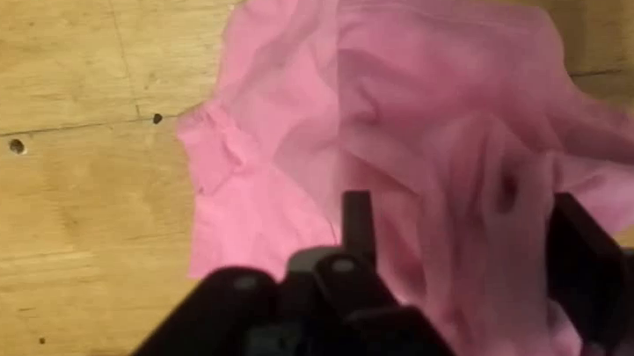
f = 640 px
> Camera-wise, the spot at pixel (x=264, y=286) or the spot at pixel (x=42, y=110), which is closer?
the spot at pixel (x=264, y=286)
> how far away is the spot at pixel (x=267, y=340) from the spot at pixel (x=595, y=210)
Answer in cm.
10.0 centimetres
> Give the depth of the spot at pixel (x=595, y=210) relative to the camera. Answer in cm.
16.9 centimetres
> how far apart the spot at pixel (x=264, y=286) and the spot at pixel (x=178, y=257)
Answer in cm.
28.6 centimetres
> Depth-wise, which is further back, the spot at pixel (x=178, y=257) or the spot at pixel (x=450, y=354)?
the spot at pixel (x=178, y=257)
> Along the viewing direction, how far away is the spot at pixel (x=71, y=31) in cm?
35.1 centimetres
> Tell me how far into the scene the spot at pixel (x=267, y=340) sits, measured from the camera. Answer in cm.
11.6 centimetres
